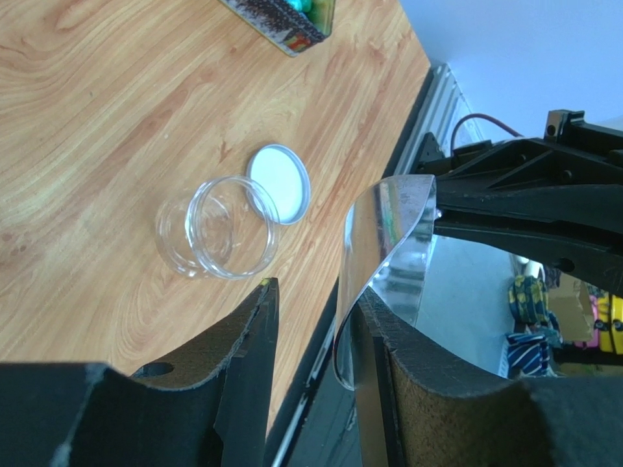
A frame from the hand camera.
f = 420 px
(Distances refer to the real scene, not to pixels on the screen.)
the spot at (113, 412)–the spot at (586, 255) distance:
22 cm
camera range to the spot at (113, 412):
4 cm
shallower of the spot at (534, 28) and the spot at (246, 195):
The spot at (246, 195)
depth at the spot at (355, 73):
60 cm
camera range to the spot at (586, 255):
19 cm
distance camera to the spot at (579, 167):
20 cm
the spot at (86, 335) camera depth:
30 cm
